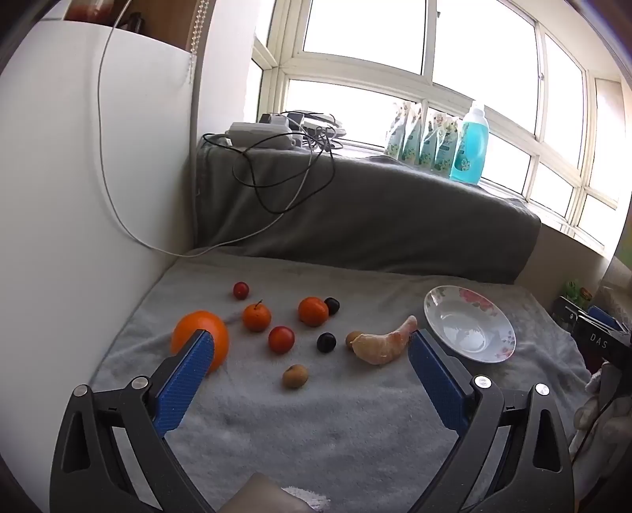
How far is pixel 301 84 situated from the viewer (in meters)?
0.949

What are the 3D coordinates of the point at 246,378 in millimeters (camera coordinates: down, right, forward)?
(127, -71, 239)

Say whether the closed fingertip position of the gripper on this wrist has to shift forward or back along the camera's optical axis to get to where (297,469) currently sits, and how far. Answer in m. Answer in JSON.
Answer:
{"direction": "forward", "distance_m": 0.026}

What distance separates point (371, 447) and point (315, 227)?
1.219 feet

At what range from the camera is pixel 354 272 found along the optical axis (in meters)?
0.447

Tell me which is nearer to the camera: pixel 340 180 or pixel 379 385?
pixel 379 385

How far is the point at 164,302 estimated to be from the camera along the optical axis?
31.2cm

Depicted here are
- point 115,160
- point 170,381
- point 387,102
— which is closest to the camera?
point 170,381

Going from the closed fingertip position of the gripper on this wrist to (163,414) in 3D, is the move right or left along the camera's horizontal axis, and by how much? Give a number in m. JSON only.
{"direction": "left", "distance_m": 0.048}

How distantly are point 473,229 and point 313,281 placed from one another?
367 mm

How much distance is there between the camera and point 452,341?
310mm

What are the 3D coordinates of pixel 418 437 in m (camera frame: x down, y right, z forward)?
(0.180, 0.110, 0.185)

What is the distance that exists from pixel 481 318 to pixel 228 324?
41.7 centimetres

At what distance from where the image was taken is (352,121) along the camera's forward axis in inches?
40.95

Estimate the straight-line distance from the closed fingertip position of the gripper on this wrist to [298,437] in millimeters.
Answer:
142

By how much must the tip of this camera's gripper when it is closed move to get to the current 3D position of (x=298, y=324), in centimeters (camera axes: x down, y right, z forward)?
(5.1, -1.8, 19.4)

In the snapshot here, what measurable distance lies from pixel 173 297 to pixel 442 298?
0.439 metres

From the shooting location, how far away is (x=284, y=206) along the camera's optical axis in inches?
17.40

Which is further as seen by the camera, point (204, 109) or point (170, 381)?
point (204, 109)

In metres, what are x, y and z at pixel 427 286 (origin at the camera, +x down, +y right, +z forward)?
(0.047, 0.225, 0.431)

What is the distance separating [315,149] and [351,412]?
1.402ft

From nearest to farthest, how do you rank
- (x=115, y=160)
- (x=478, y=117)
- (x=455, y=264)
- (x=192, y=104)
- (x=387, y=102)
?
(x=115, y=160) < (x=192, y=104) < (x=455, y=264) < (x=478, y=117) < (x=387, y=102)

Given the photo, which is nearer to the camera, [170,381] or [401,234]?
[170,381]

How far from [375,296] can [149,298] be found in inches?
14.34

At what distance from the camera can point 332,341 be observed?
288 millimetres

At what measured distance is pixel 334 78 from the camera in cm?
88.5

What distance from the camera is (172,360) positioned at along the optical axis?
0.260 ft
